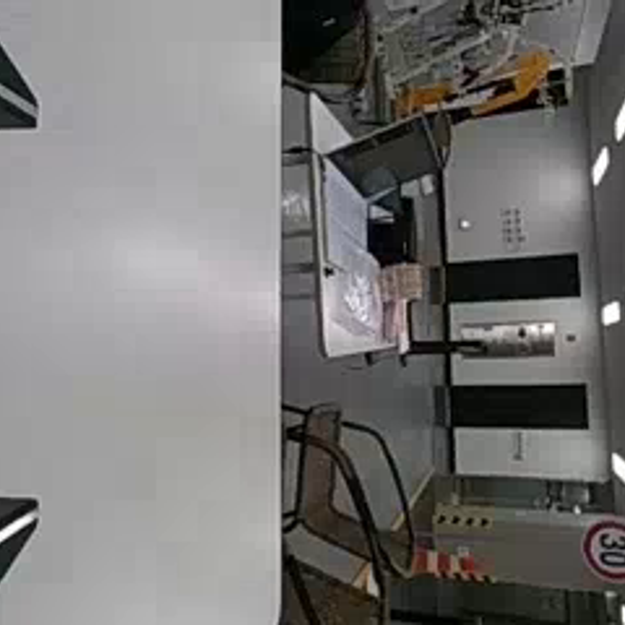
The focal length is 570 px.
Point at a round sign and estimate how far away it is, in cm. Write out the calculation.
Pixel: (615, 545)
Edges: (617, 522), (617, 582)
Apparent size = 582 - 522 = 60 px
Physical size ~ 44.7 cm
Distance = focal length * physical size / apparent size = 570 * 44.7 / 60 = 424.6 cm
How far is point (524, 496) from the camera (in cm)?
895.1
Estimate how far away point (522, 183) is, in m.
8.795
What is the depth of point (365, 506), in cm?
166.4
